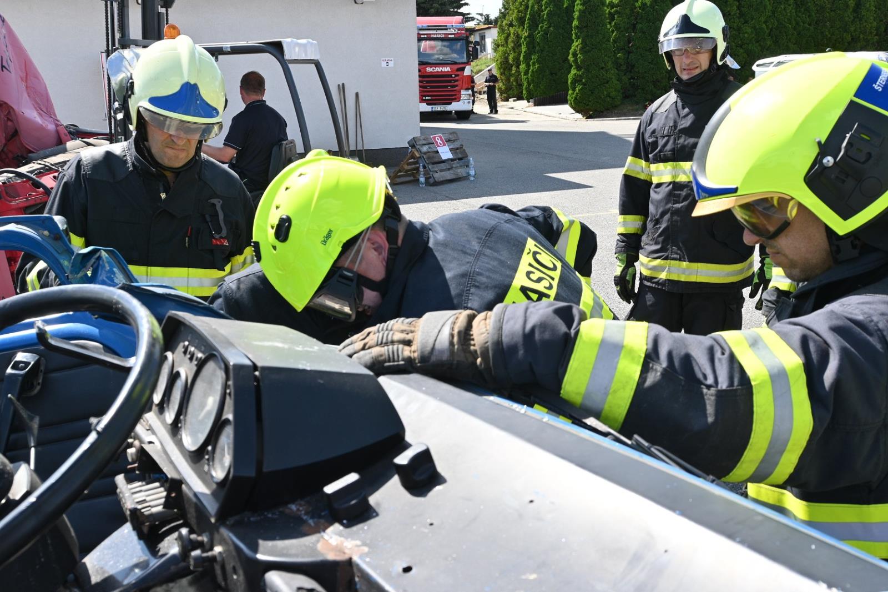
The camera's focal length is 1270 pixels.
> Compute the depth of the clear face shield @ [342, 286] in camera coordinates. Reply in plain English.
2.51 metres.
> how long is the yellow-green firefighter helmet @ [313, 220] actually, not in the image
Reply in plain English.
Approximately 0.29 metres.
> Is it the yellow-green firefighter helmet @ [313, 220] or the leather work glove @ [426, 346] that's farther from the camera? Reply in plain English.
My answer is the yellow-green firefighter helmet.
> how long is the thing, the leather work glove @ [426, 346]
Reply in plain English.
That's around 0.23 metres.
